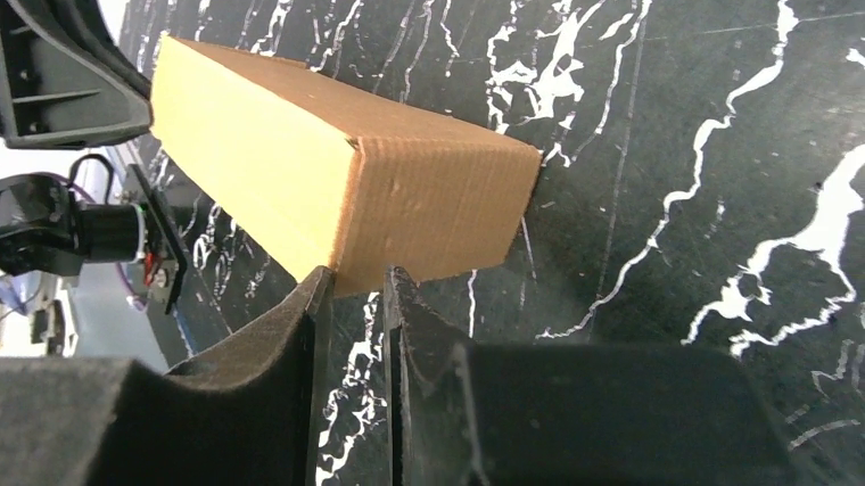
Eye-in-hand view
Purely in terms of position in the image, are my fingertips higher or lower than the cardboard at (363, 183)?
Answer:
Lower
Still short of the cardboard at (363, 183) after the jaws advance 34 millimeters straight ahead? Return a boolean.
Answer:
False
